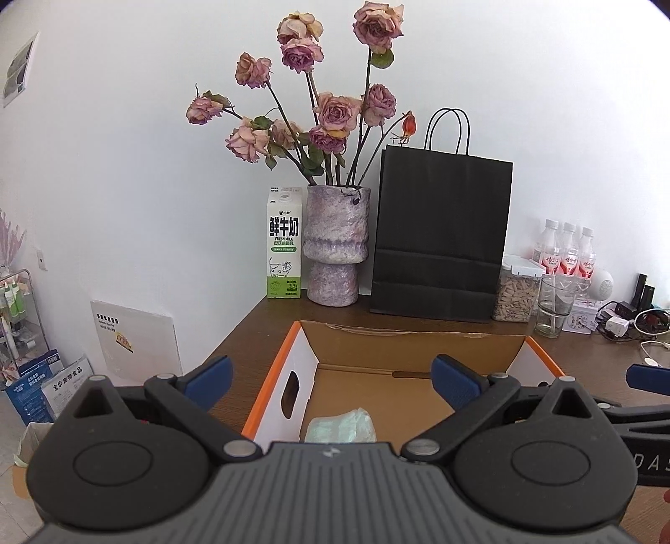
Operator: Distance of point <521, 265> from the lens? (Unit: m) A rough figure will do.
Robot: 0.55 m, roughly.
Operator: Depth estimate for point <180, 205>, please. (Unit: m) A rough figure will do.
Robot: That's 0.75 m.
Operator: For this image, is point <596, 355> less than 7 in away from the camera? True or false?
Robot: false
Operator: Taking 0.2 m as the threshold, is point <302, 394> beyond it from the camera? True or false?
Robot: true
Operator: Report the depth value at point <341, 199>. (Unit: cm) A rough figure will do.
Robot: Close to 57 cm.
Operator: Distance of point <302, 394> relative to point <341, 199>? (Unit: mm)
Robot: The distance is about 364 mm.
